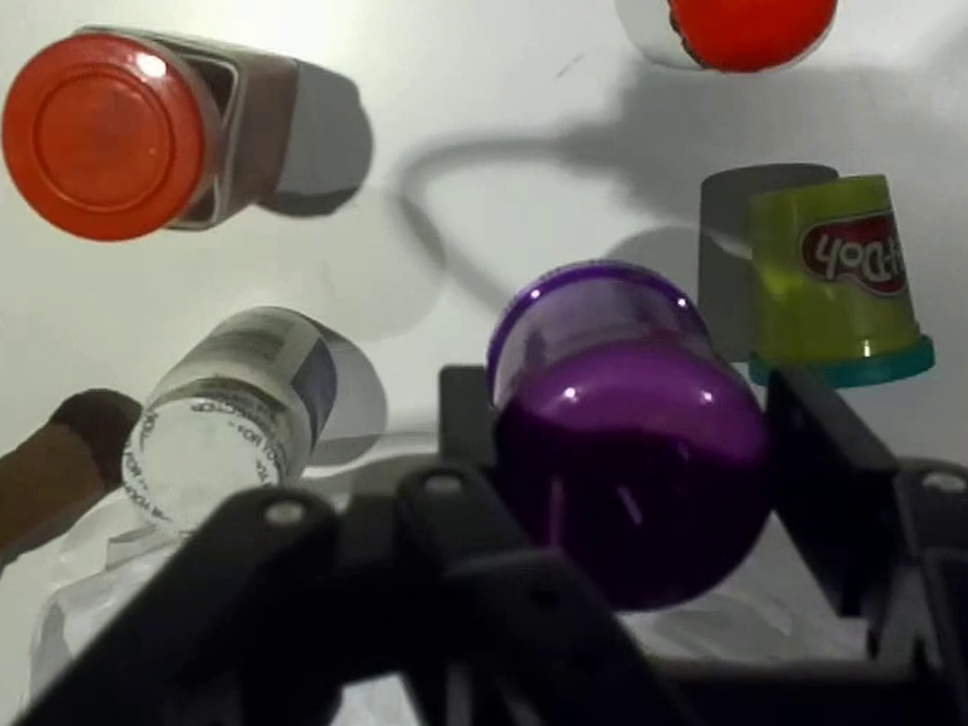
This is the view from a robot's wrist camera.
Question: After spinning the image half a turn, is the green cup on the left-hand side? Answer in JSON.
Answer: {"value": "yes"}

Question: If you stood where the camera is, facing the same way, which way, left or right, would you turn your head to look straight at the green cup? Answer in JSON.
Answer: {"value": "right"}

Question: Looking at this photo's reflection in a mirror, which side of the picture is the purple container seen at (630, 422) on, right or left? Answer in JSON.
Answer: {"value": "left"}

